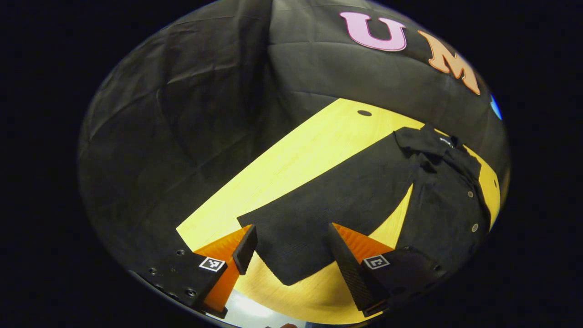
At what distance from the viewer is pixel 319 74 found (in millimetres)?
569

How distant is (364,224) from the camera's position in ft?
0.501

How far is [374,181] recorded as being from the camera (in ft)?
0.664

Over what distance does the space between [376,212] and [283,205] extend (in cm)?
12.7

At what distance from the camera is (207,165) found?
0.505 m

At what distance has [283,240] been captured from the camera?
5.75 inches

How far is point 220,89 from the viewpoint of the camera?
43.7 centimetres

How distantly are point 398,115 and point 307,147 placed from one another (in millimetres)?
471

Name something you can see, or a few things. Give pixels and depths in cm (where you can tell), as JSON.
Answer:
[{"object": "black buttoned garment", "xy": [447, 205]}, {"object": "yellow wooden table", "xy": [296, 159], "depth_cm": 25.1}, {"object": "sleeve", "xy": [304, 218], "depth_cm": 16.8}]

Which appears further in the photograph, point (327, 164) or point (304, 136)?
point (304, 136)

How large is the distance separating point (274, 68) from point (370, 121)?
0.632 metres

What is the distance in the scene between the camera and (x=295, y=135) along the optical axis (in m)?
0.311

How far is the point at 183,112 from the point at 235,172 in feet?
1.262

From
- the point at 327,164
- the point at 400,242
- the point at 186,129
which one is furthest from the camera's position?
the point at 186,129

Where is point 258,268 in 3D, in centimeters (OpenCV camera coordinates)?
(-3.5, 12.8, 11.9)

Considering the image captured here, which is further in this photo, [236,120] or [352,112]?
[236,120]

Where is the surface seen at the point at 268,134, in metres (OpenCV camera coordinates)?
(-0.122, -0.195, 0.770)

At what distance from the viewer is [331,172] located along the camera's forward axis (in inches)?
8.80
